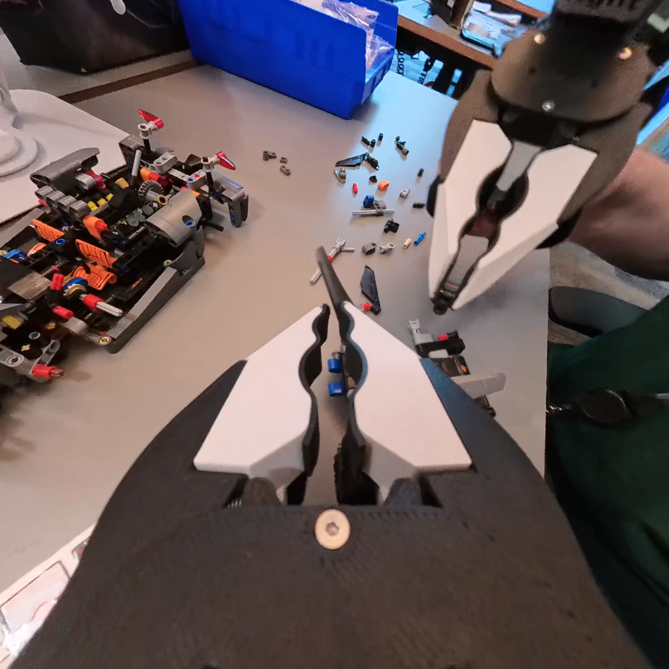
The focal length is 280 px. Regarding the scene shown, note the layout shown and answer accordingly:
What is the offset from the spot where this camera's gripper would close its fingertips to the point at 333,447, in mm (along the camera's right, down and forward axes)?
(0, 91, 36)

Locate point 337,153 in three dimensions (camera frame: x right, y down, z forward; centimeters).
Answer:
(0.4, -24.8, 38.4)

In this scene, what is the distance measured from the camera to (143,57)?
1.323 ft

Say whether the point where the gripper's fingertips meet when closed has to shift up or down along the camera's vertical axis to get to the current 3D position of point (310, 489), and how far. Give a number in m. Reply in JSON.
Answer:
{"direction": "down", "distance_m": 0.110}

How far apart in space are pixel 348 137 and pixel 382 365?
0.440 metres

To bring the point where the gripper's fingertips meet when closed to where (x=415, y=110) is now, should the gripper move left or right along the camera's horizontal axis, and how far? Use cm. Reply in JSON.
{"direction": "right", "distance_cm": 15.1}

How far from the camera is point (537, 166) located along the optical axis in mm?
148

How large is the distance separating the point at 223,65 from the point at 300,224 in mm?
359

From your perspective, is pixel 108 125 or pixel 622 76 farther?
pixel 108 125

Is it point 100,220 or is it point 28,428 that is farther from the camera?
point 100,220

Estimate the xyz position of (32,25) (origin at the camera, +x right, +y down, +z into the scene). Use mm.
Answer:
(-338, -346, 315)

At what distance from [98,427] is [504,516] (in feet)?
0.676

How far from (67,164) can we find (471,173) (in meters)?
0.279

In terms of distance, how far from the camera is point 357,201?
0.337m

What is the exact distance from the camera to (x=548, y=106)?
0.484 ft

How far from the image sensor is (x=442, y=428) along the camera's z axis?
7.2 cm

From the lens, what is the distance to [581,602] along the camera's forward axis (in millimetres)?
44

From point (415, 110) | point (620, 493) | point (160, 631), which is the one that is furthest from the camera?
point (415, 110)

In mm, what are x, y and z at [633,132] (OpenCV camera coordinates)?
(149, -100, 140)

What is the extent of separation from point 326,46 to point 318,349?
47.3cm

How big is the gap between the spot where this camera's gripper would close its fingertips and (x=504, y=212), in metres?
0.142

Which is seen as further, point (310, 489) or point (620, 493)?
point (620, 493)

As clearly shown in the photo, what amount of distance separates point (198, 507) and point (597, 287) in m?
2.112

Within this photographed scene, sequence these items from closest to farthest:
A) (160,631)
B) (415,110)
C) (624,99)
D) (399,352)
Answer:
1. (160,631)
2. (399,352)
3. (624,99)
4. (415,110)

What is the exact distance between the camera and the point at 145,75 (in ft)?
1.264

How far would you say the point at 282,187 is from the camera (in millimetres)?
321

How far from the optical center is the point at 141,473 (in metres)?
0.062
